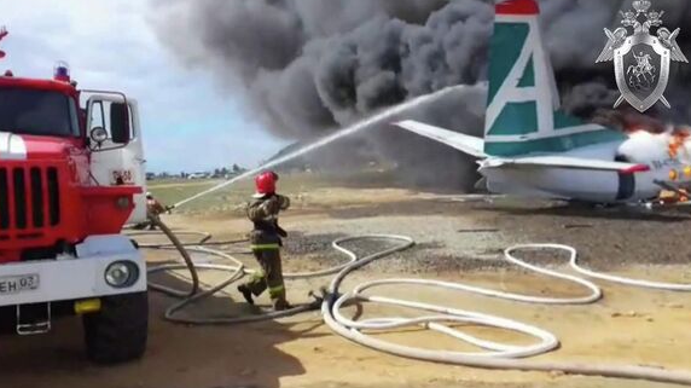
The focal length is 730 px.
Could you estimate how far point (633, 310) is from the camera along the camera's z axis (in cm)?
707

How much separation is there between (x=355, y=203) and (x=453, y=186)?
5.61 meters

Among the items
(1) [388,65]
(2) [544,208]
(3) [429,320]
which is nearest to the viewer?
(3) [429,320]

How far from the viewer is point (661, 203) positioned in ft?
55.1

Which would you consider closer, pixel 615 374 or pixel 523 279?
pixel 615 374

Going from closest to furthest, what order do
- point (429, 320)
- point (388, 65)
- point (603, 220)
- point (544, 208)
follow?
1. point (429, 320)
2. point (603, 220)
3. point (544, 208)
4. point (388, 65)

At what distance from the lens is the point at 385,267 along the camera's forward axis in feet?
30.5

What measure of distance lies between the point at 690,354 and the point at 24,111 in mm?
5378

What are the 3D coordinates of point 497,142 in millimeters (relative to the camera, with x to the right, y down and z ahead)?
(3424, -1174, 16694)

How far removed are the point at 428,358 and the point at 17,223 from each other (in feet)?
9.30

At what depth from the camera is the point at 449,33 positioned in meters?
25.4

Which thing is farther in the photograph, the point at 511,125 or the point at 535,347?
the point at 511,125

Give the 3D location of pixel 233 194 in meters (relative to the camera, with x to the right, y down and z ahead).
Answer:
(-3.80, 0.00, 24.91)

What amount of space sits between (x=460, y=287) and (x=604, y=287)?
1730 millimetres

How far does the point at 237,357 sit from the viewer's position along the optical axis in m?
5.36

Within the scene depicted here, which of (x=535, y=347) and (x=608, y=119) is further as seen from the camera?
(x=608, y=119)

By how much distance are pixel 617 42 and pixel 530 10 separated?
5.54m

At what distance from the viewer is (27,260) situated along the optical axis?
4656 millimetres

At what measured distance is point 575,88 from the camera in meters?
22.8

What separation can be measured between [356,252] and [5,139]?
6.30 m

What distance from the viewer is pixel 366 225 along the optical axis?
46.8ft

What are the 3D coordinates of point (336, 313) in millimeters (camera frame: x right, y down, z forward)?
(-79, 1035, 6365)

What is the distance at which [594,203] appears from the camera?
17086mm
